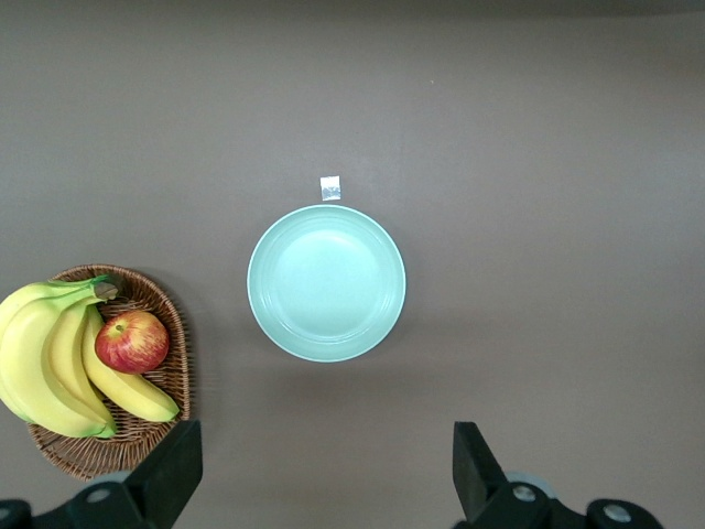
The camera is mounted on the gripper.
The red apple at (133, 338) vs the plate at (326, 276): smaller in real life is the red apple.
Horizontal centring requires the red apple at (133, 338) to move toward the right.
Which way the red apple at (133, 338) moves to reach the small white tag at (328, 182), left or right in the image: right.
In image terms, the vertical direction the small white tag at (328, 182) must move to reach the red apple at (133, 338) is down.
Moving the red apple at (133, 338) over to the plate at (326, 276) requires a horizontal shift in the frame to the right.
The small white tag at (328, 182) is the target; the vertical direction the plate at (326, 276) needs to travel in the image is up.
